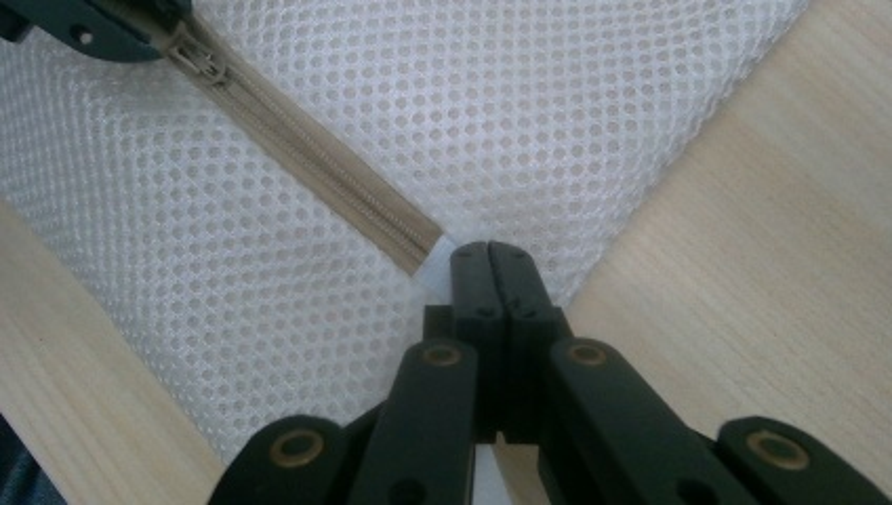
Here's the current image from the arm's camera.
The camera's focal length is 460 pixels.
Judging from the image, the zipper is about 90 mm long.
As the crow flies, the narrow white strip seen at column 432, row 274 to the zipper seen at column 295, row 139 is 51 mm.
From the image, the width of the zipper is estimated at 15 mm.
The estimated depth of the narrow white strip seen at column 432, row 274 from the camera is 105 mm.
